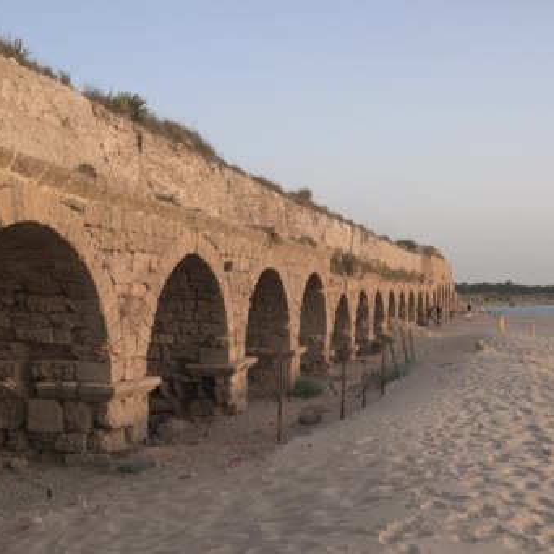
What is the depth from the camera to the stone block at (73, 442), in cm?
662.1
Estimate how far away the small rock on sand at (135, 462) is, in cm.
669.9
